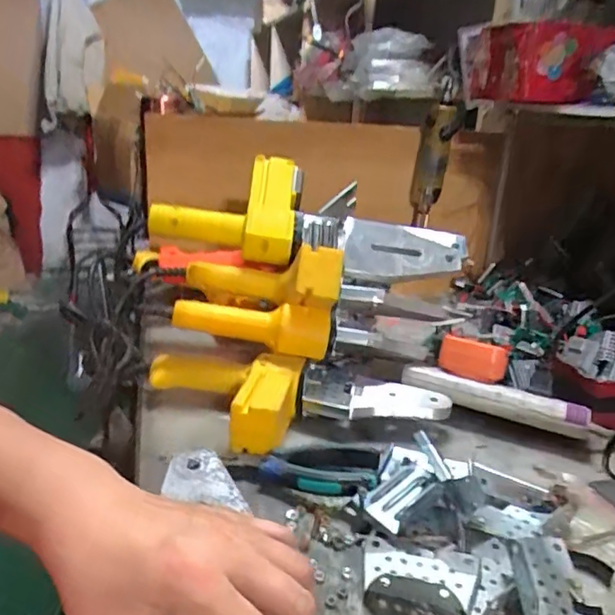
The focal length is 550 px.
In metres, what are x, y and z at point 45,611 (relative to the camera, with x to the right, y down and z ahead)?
(-0.531, 0.615, 1.116)

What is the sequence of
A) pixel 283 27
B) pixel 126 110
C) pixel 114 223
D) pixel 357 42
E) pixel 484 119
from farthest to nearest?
pixel 114 223 → pixel 283 27 → pixel 126 110 → pixel 357 42 → pixel 484 119

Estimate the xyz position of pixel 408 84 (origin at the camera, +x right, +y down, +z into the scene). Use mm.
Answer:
(197, -434, 1070)

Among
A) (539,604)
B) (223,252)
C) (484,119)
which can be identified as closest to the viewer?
(539,604)

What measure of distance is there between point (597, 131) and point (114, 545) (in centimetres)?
69.9

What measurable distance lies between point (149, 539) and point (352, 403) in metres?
0.283

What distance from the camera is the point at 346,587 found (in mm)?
349

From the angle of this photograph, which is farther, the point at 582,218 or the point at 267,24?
the point at 267,24

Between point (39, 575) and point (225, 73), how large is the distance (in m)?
2.050

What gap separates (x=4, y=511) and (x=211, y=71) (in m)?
2.574

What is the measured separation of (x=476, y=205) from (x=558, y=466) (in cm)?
55.3

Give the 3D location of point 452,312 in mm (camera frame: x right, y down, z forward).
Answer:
(206, 8, 781)

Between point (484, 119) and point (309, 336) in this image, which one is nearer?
point (309, 336)

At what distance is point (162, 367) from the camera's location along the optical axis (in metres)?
0.525

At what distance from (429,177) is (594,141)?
0.700ft

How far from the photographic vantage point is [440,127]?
2.611 feet

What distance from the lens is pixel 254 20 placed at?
2263 millimetres

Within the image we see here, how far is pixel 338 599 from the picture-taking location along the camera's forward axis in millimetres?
341

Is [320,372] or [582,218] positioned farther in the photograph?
[582,218]

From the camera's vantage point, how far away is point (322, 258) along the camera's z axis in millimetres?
509

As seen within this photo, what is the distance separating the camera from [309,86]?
1537 millimetres

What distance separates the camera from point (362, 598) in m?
0.342

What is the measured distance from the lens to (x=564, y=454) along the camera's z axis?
49.8cm
